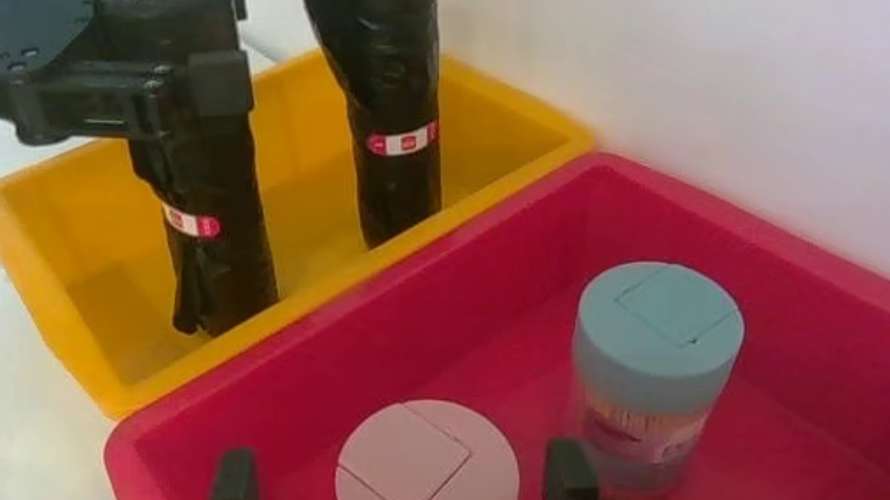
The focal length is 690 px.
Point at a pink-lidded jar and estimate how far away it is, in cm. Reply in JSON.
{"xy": [427, 478], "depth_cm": 18.4}
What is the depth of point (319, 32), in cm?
28.5
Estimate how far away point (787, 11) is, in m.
0.23
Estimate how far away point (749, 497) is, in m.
0.25
